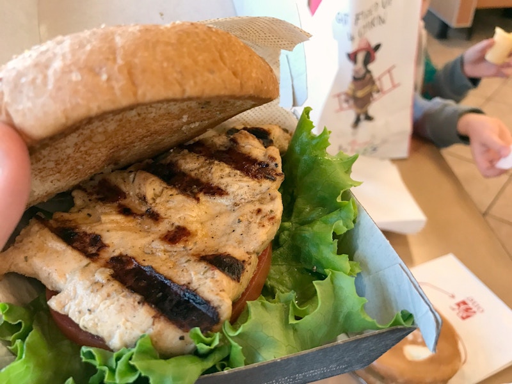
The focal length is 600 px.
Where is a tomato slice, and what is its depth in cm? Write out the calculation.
Location: (254, 283)
Edge pixels: (232, 322), (271, 244)
Span in pixels = √((271 − 232)² + (322 − 244)²) = 87 px
Real span ≈ 3.7 cm
Depth = focal length × real span / span in pixels = 600 × 3.7 / 87 = 25.5 cm
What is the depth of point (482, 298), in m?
0.347
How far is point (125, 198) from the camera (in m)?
0.262
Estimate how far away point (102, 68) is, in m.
0.204
